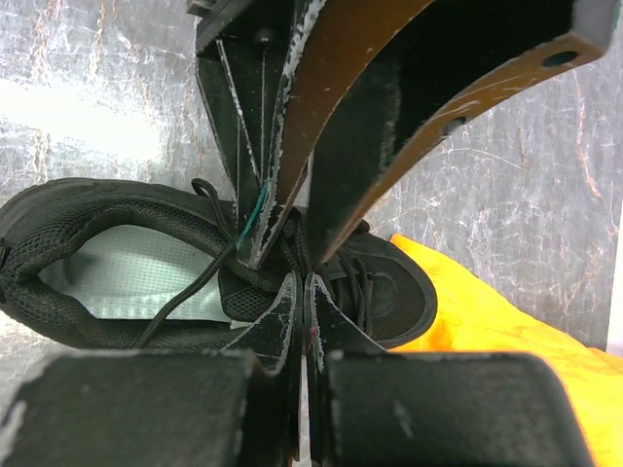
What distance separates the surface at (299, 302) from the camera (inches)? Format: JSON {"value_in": 4.6}
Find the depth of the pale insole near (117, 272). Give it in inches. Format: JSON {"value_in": 7.7}
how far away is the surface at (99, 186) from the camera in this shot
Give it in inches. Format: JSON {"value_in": 6.8}
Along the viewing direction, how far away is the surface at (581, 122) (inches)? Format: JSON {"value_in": 19.0}
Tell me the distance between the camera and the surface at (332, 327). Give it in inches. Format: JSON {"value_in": 3.7}
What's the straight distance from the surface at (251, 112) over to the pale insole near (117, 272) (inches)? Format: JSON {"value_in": 4.9}
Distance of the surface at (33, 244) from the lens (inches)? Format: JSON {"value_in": 5.1}
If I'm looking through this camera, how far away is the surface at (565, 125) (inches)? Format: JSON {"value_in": 18.3}
